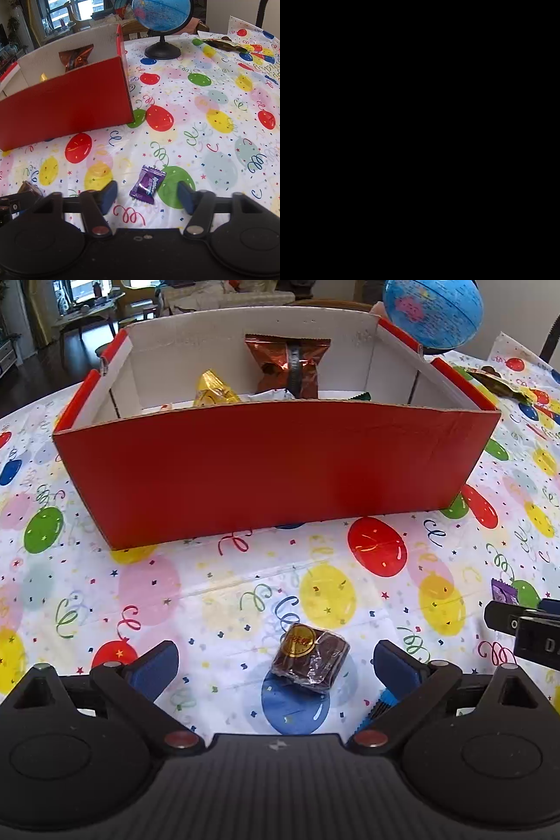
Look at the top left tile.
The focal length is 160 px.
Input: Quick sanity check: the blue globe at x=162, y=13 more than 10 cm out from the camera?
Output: yep
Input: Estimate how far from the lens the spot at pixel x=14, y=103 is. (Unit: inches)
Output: It's about 6.4 in away.
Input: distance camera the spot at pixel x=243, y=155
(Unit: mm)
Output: About 184 mm from the camera.
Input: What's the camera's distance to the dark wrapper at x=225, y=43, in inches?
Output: Roughly 15.0 in from the viewpoint.
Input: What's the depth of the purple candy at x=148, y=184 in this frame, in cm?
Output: I'd estimate 17.2 cm.
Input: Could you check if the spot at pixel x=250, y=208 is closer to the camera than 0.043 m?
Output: nope
